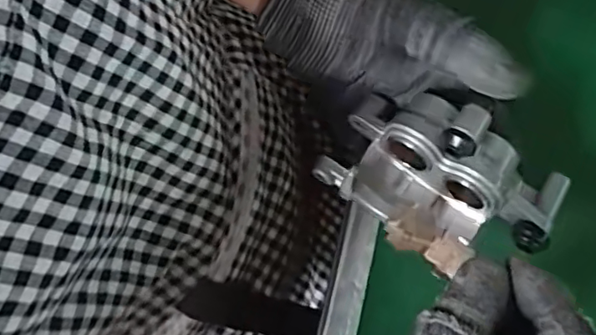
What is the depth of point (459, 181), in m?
0.24
